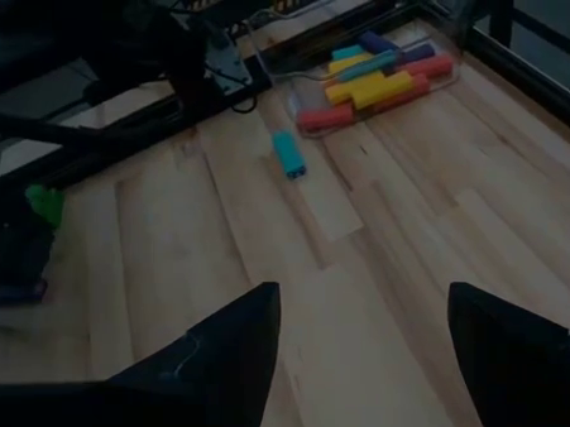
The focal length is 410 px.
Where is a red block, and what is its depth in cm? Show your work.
Pixel: (331, 118)
Opposite edges: (297, 122), (353, 113)
Apparent size = sqrt((353 - 297)^2 + (122 - 113)^2) = 57 px
Real size: about 7.4 cm
Distance = focal length * real size / apparent size = 410 * 7.4 / 57 = 53.2 cm
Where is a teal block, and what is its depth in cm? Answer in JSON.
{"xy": [290, 157], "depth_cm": 51.0}
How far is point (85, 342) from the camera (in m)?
0.44
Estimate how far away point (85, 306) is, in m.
0.47
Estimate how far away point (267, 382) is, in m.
0.09
